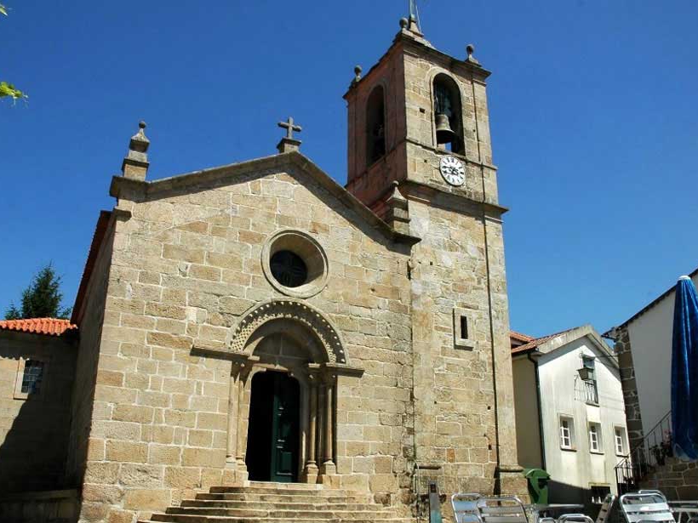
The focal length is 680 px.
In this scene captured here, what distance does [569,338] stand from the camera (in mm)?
23624

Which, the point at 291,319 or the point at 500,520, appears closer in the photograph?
the point at 500,520

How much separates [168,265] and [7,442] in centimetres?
765

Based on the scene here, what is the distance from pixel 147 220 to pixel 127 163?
1219 millimetres

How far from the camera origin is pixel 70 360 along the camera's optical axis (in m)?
17.2

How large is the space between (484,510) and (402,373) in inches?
216

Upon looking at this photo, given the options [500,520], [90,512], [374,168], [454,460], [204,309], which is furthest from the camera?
[374,168]

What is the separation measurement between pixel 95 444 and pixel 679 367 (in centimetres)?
884

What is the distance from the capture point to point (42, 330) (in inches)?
665

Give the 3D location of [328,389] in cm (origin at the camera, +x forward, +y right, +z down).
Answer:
(1297, -40, 245)

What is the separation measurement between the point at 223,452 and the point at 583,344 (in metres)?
16.4

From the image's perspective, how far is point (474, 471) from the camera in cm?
1564

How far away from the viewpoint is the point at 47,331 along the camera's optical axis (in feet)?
55.4

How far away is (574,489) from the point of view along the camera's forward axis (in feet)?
70.7

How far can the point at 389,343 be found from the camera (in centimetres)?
1385

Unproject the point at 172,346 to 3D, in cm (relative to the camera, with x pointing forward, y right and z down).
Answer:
(1167, -303, 146)

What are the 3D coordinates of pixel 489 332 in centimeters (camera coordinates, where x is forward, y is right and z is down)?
(1722, 353, 180)

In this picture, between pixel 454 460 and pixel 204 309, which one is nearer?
pixel 204 309

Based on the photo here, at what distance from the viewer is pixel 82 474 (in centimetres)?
1048

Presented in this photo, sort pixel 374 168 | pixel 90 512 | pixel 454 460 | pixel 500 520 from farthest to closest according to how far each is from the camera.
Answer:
pixel 374 168
pixel 454 460
pixel 90 512
pixel 500 520

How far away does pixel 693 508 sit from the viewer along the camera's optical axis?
897 centimetres

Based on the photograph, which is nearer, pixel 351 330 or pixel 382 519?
pixel 382 519

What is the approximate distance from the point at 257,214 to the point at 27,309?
22797 mm
